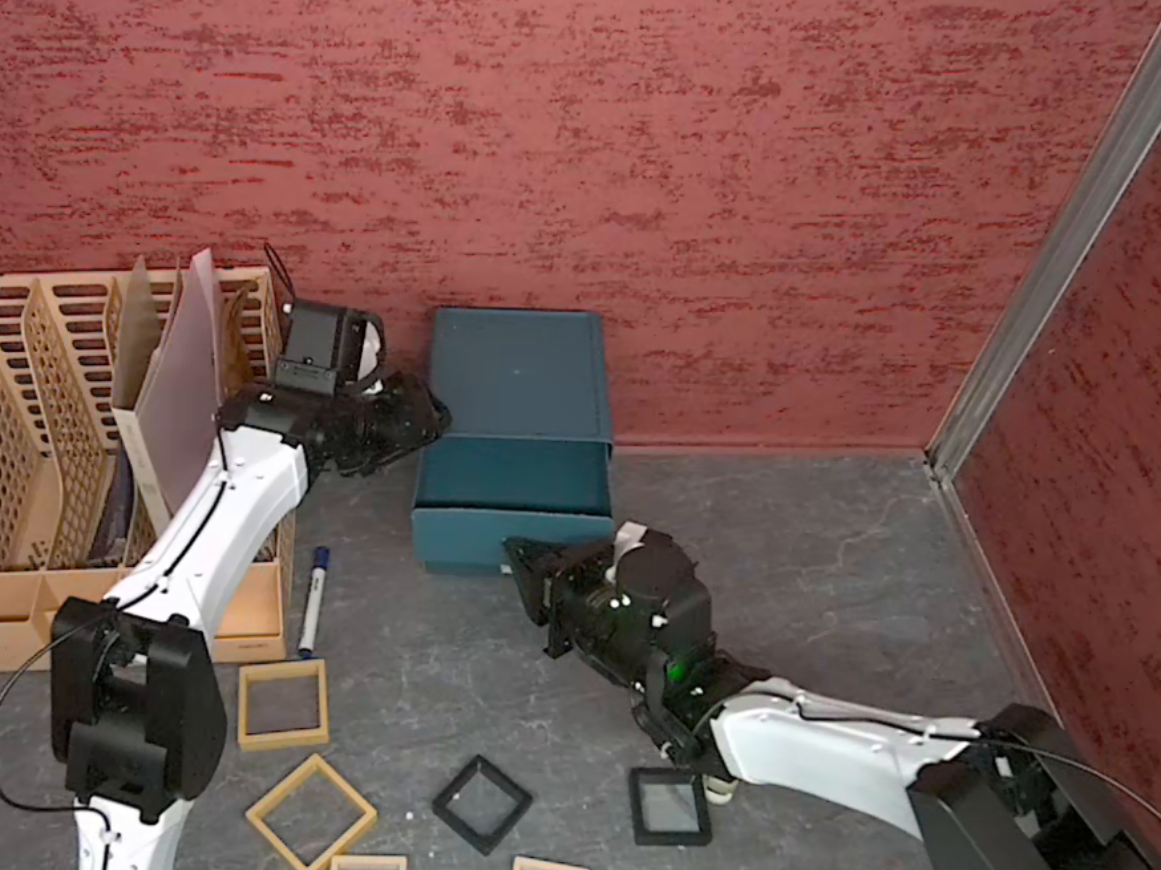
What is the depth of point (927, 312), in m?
1.11
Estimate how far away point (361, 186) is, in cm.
98.6
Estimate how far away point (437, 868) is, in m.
0.90
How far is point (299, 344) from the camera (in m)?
0.76
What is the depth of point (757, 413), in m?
1.23
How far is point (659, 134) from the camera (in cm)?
94.2
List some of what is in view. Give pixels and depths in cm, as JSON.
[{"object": "yellow brooch box", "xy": [278, 705], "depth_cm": 100.5}, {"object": "yellow brooch box diamond", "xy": [310, 813], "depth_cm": 92.9}, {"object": "black brooch box diamond", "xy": [485, 844], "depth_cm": 91.3}, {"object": "brown cardboard divider", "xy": [137, 324], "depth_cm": 96.9}, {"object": "pink folder", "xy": [185, 377], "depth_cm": 94.0}, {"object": "tan plastic file organizer", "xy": [68, 508], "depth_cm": 106.6}]
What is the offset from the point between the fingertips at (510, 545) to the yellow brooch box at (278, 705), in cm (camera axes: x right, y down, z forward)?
-23.5, 16.9, 11.8
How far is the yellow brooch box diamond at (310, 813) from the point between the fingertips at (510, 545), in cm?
32.5
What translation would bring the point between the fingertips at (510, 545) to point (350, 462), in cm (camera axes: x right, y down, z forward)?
-14.9, -7.7, 0.7
